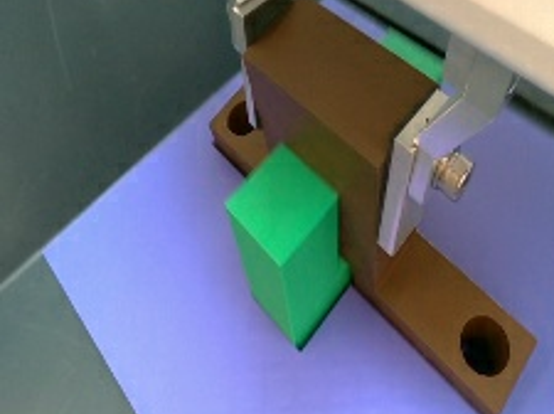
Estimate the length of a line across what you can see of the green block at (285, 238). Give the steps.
True span ≈ 6.1 cm
Opposite edges: (236, 189), (339, 292)
Span in the image = sqrt((339 - 236)^2 + (292 - 189)^2) = 146 px
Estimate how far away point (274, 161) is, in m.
0.148
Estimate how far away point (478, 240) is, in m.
0.191
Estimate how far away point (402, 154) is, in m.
0.110
